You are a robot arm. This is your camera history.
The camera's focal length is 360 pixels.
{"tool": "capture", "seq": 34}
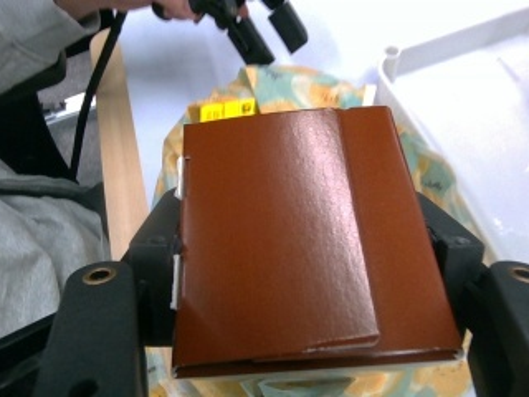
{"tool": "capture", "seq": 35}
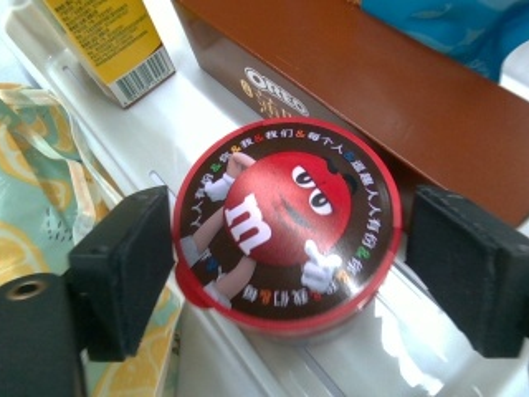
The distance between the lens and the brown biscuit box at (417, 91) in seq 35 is 134 millimetres.
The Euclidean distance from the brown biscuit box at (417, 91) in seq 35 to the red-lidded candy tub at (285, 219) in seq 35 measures 81 millimetres.
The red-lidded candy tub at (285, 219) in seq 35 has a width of 59 millimetres.
